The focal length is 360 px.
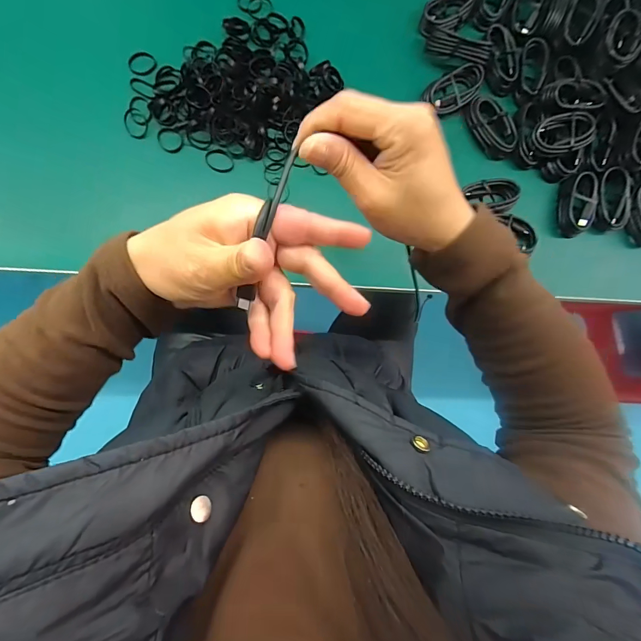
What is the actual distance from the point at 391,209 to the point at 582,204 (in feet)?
1.080

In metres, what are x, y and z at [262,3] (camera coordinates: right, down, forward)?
(-0.065, -0.354, 0.404)

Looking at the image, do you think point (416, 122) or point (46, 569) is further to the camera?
point (416, 122)

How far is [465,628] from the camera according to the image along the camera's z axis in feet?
0.486

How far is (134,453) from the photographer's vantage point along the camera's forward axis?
133 millimetres

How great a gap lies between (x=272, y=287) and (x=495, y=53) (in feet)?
1.342

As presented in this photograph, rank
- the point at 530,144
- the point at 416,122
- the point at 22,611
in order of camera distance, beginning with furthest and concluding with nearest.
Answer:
the point at 530,144 > the point at 416,122 > the point at 22,611

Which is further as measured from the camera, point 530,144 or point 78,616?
point 530,144

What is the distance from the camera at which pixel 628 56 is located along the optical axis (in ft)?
1.258

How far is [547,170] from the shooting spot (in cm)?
42.6

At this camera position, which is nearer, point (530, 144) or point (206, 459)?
point (206, 459)

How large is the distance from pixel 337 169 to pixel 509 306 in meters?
0.146

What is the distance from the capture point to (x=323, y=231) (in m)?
0.212

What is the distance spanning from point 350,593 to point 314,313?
1.613 ft

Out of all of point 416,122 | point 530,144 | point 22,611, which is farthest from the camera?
point 530,144

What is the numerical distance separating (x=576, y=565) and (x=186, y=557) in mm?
160

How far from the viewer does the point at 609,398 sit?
257 mm

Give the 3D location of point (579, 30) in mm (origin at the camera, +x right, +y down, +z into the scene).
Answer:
(294, -328, 410)

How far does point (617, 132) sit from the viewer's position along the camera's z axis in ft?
1.364

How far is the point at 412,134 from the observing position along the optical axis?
19.4 centimetres

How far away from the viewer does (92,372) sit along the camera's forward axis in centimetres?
25.4

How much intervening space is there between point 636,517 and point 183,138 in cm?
50.2

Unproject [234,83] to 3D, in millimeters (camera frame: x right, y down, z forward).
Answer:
(-86, -239, 364)
